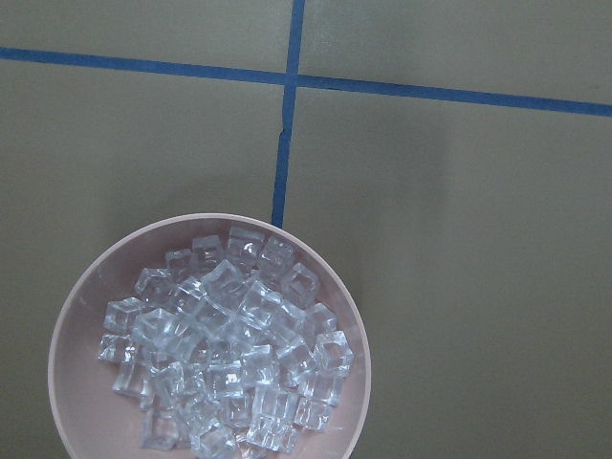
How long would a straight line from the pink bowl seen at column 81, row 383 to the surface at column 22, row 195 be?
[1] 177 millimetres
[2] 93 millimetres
[1]
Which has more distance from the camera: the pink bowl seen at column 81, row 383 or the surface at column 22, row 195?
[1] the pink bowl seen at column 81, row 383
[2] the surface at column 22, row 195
[2]
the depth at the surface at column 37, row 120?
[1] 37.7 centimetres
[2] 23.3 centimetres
[1]
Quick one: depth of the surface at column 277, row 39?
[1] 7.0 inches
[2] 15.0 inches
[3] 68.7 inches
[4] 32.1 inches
[2]
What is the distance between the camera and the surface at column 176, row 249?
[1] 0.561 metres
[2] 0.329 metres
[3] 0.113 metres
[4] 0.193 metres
[2]
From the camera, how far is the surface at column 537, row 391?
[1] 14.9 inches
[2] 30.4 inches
[1]
